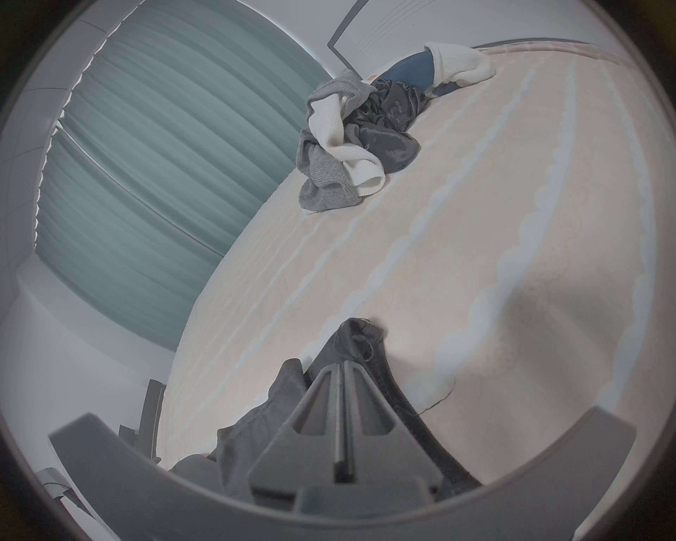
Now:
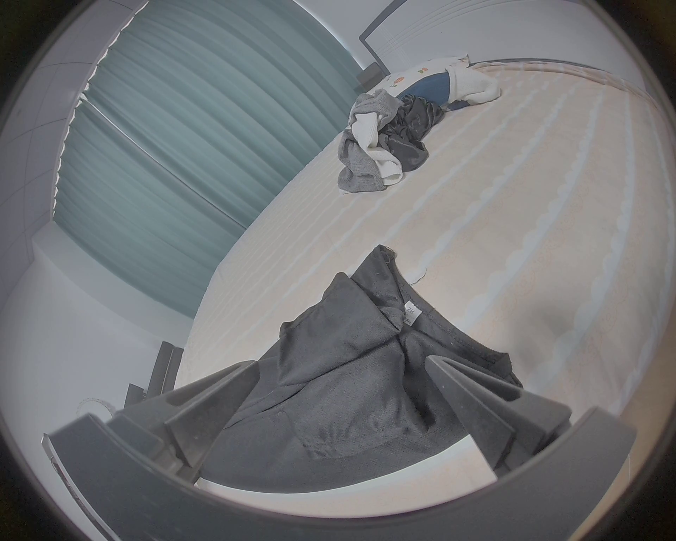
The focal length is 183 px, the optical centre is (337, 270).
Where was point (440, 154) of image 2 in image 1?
[438, 142]
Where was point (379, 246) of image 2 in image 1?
[351, 322]
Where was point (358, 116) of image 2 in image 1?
[315, 105]
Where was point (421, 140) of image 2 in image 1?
[406, 131]
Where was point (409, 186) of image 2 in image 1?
[397, 195]
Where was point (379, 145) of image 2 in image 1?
[347, 139]
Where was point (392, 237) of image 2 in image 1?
[376, 292]
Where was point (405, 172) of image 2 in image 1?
[388, 174]
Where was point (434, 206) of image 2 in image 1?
[452, 227]
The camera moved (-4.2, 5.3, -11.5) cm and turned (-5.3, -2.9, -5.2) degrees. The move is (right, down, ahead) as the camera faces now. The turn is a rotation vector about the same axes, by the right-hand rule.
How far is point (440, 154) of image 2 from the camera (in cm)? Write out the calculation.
Match in image 1: (438, 142)
Lens distortion: too large to triangulate
Depth by eye ~ 26.9 cm
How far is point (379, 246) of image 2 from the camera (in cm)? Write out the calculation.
Match in image 1: (351, 322)
Lens distortion: small
Corrected for the turn = (351, 322) rotated by (5.3, 2.9, 5.2) degrees = (356, 306)
Shift in y = 306 - 246 = 60 px
Pixels from centre = 306 - 270 = 36 px
Depth = (focal length * move down - pixels from centre * move ahead) / shift = (183 * 5.3 - 36 * (-11.5)) / 60 = (969.9 - (-414)) / 60 = 1383.9 / 60 = 23.1 cm
